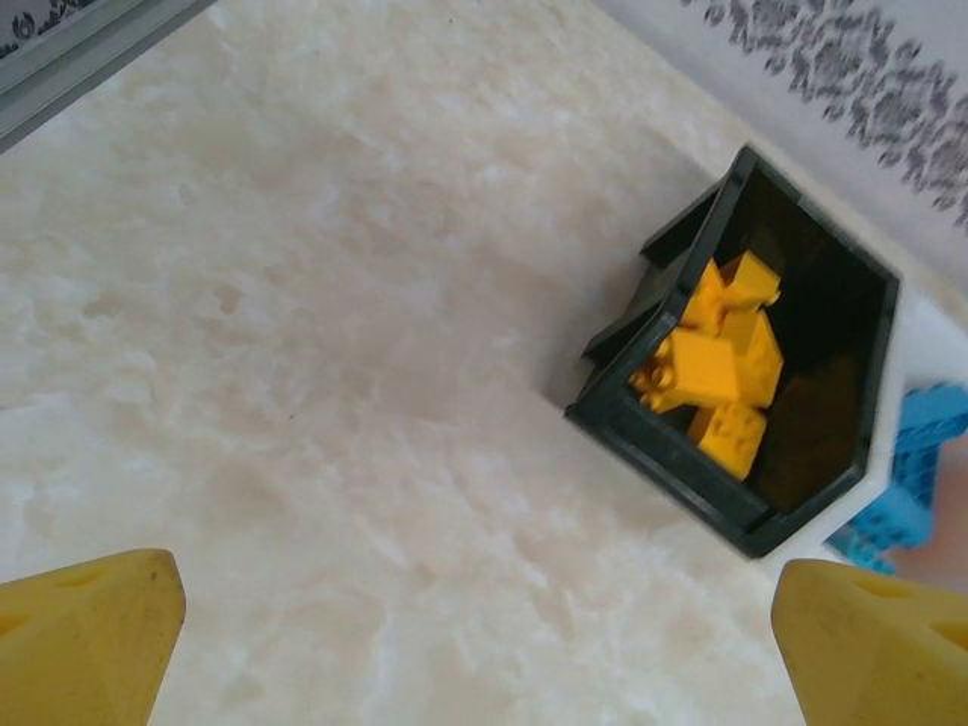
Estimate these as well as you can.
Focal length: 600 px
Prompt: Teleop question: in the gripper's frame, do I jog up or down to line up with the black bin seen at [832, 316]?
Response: Down

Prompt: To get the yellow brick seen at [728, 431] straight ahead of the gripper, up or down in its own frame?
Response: Down

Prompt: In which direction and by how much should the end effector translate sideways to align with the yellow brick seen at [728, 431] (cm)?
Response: 13.3 cm right

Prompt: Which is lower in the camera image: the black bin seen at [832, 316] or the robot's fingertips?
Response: The robot's fingertips

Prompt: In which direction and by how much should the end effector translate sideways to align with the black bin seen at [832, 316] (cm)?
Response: 21.1 cm right

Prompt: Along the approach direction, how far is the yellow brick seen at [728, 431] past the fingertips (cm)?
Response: Around 20.0 cm

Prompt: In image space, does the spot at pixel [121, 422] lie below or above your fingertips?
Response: Above

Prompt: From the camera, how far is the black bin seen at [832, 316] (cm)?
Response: Around 35.2 cm

